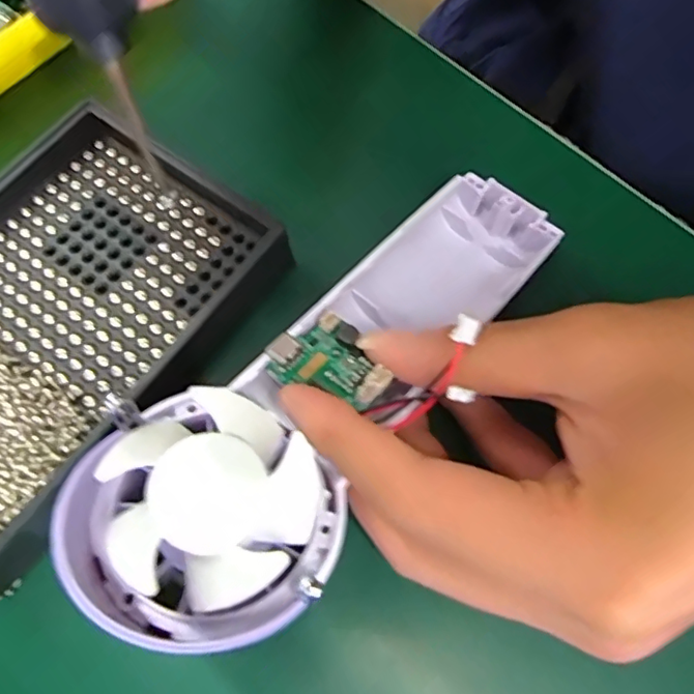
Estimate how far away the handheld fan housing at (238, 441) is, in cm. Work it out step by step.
Edge pixels: (466, 174), (115, 637)
Actual span ≈ 16.9 cm
Apparent span = √((466 − 115)² + (637 − 174)²) = 581 px
Focal length ≈ 580 px
Distance = focal length × actual span / apparent span = 580 × 16.9 / 581 = 16.9 cm
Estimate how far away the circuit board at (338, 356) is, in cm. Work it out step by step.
Edge pixels: (301, 334), (362, 411)
Actual span ≈ 2.8 cm
Apparent span = √((362 − 301)² + (411 − 334)²) = 98 px
Distance = focal length × actual span / apparent span = 580 × 2.8 / 98 = 16.6 cm
